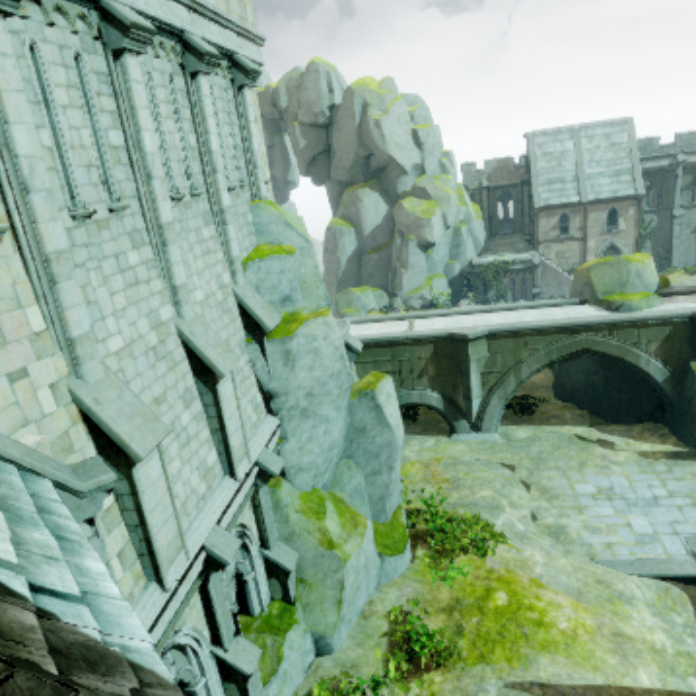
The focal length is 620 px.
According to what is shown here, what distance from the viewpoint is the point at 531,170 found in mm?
56435

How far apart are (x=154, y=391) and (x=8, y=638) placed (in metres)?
7.53

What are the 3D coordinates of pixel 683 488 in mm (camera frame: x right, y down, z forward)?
(11770, 5043, 21774)

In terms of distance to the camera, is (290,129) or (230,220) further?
(290,129)

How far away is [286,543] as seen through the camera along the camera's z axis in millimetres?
14890

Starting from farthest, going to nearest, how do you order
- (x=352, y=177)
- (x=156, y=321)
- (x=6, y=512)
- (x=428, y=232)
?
(x=352, y=177) > (x=428, y=232) > (x=156, y=321) > (x=6, y=512)

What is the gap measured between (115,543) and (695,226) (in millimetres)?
61910

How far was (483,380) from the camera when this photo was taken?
88.6ft

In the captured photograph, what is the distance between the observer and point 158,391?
10.4m

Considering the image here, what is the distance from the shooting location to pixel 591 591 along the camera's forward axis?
16.8 m

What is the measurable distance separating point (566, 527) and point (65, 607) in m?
19.5

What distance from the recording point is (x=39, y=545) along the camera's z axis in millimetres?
4427

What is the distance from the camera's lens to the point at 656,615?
16.3 m

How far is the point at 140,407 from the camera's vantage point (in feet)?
29.4

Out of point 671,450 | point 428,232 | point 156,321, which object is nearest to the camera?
point 156,321

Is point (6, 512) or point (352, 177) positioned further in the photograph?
point (352, 177)

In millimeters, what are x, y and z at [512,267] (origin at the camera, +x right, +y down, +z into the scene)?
(13961, -6595, 54557)

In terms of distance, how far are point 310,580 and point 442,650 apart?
3.59 meters

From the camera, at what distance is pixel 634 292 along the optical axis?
27893 millimetres

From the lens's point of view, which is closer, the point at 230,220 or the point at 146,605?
the point at 146,605

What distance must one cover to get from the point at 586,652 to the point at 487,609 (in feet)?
8.16

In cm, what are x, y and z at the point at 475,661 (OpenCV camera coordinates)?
(301, 746, 1408)

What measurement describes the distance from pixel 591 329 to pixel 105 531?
22.1 meters
